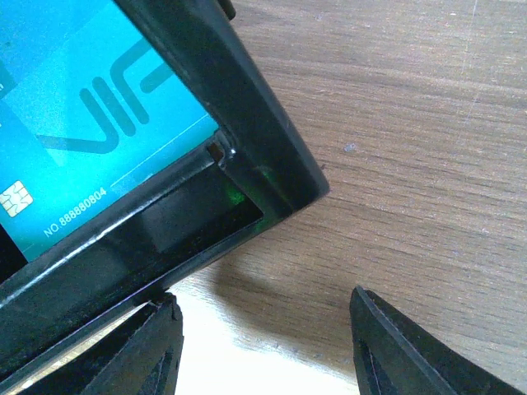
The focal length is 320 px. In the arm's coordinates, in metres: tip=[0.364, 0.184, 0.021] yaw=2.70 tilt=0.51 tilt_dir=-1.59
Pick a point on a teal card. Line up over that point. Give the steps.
Teal card: pixel (91, 123)
Where the gripper would land: (272, 300)
Error right in the picture: about -0.051 m
Error up in the picture: about 0.057 m
Picture right, in the arm's axes = (cos(yaw), sin(yaw)) = (cos(2.70), sin(2.70)) = (-0.904, 0.427)
Picture up, in the arm's axes = (-sin(yaw), cos(yaw)) = (-0.427, -0.904)
Move = error right * picture right + error up * picture up = -0.051 * (-0.904, 0.427) + 0.057 * (-0.427, -0.904) = (0.022, -0.073) m
Goal = tip + move = (0.364, 0.184) + (0.022, -0.073) = (0.386, 0.111) m
Length of the move = sqrt(0.022^2 + (-0.073)^2) = 0.076 m
Lined up before moving (within 0.02 m)? 0.076 >= 0.02, so no
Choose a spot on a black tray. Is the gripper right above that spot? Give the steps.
Black tray: pixel (248, 123)
Where the gripper would land: (272, 300)
Error right in the picture: about 0.007 m, after correcting for the viewing angle (in raw pixels, the point is left of the landing spot)
Error up in the picture: about 0.045 m
Picture right, in the arm's axes = (cos(yaw), sin(yaw)) = (cos(2.70), sin(2.70)) = (-0.904, 0.427)
Picture up, in the arm's axes = (-sin(yaw), cos(yaw)) = (-0.427, -0.904)
Move = error right * picture right + error up * picture up = 0.007 * (-0.904, 0.427) + 0.045 * (-0.427, -0.904) = (-0.026, -0.038) m
Goal = tip + move = (0.364, 0.184) + (-0.026, -0.038) = (0.338, 0.146) m
Length of the move = sqrt((-0.026)^2 + (-0.038)^2) = 0.046 m
Lined up (within 0.02 m)? 0.046 >= 0.02, so no
